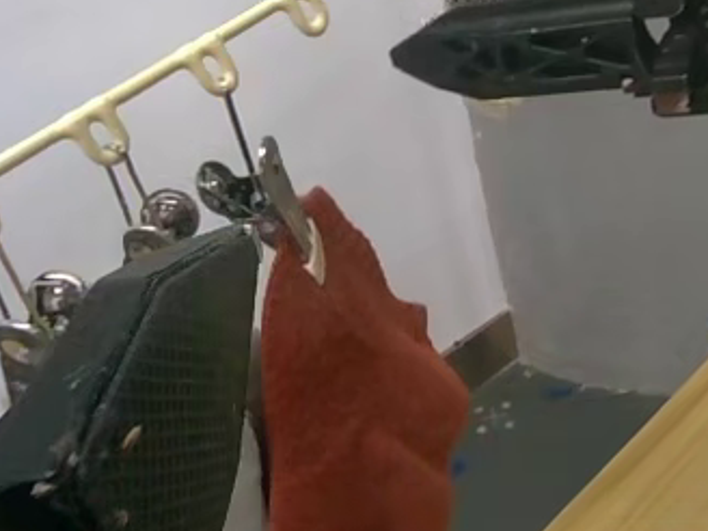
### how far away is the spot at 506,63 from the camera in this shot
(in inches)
8.3

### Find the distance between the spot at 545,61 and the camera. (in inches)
8.0

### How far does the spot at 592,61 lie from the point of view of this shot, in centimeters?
19.8

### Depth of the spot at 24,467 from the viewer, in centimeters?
6.7

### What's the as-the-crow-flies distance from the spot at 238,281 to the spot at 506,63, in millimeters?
130

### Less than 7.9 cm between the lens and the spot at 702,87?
nope

